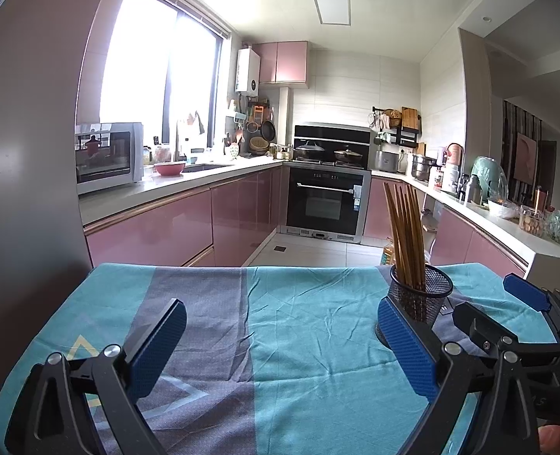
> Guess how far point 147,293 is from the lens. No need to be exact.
0.3m.
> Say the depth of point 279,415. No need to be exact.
0.2m.
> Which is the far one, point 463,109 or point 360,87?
Point 360,87.
